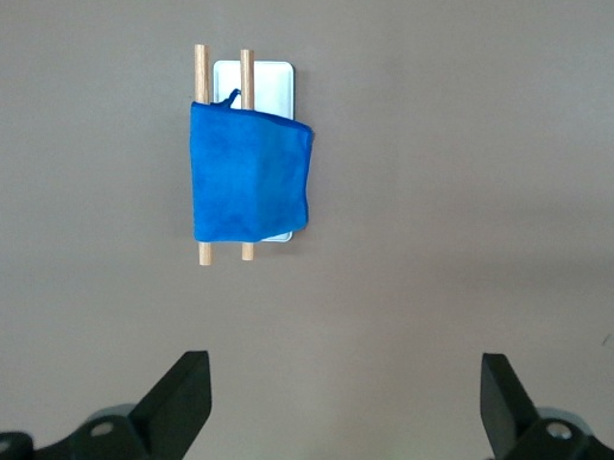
Question: Would the hand remain short of the towel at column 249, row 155 following a 200 millimetres forward move along its axis? True or false?
Answer: true

Question: Which way should you move, and how far in each direction, so you point directly at the towel in mm?
Answer: The lateral and vertical move bringing the gripper in line with the towel is 131 millimetres left and 89 millimetres up.

